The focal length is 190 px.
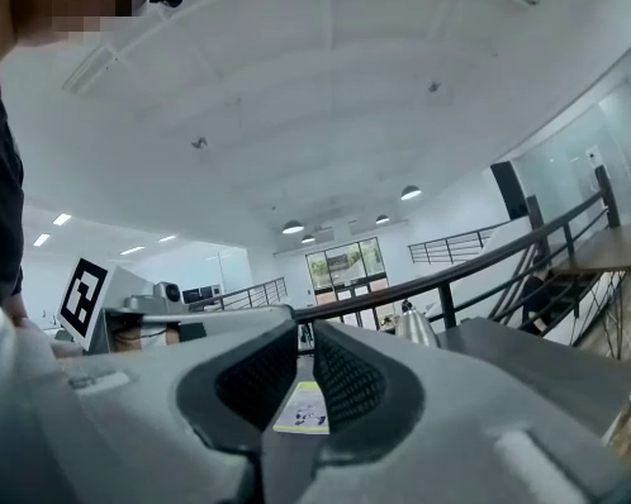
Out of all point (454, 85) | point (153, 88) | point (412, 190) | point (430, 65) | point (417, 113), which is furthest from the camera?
point (412, 190)

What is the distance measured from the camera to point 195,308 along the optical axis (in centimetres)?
315.5

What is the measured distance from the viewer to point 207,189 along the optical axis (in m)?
3.407

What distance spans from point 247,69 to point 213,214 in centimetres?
288.4

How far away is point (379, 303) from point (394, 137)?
4237mm

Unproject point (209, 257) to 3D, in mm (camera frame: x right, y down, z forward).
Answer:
(-3148, 236, 5267)

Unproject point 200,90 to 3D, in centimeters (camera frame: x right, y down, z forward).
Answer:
(-146.4, -201.4, 166.1)

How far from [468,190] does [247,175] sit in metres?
5.394

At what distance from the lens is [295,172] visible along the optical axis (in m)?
4.372

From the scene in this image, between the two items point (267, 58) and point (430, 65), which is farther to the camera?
point (430, 65)

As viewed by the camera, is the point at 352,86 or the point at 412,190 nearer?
the point at 352,86

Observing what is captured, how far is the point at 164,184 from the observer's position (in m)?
2.368

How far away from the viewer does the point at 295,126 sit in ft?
9.444

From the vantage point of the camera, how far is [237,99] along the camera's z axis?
202.0 cm

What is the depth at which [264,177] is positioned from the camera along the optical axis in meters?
4.221

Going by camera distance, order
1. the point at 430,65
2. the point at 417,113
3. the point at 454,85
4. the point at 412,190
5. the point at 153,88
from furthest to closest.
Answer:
1. the point at 412,190
2. the point at 417,113
3. the point at 454,85
4. the point at 430,65
5. the point at 153,88

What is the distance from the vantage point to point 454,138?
3376 mm

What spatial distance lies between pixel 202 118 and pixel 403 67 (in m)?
3.144

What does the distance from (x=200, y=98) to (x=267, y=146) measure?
5.174 feet

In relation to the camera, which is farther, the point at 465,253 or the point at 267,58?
the point at 465,253

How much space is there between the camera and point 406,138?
12.534 ft

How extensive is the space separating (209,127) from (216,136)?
0.232 metres

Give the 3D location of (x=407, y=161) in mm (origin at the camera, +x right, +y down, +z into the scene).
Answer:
(2718, -2563, 4878)
